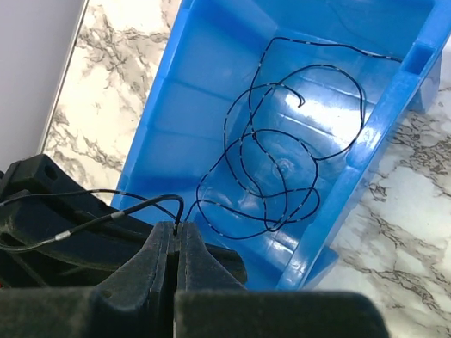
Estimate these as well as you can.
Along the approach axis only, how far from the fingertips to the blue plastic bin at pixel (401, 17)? roughly 9.8 cm
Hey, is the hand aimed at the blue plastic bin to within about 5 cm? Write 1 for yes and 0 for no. 0
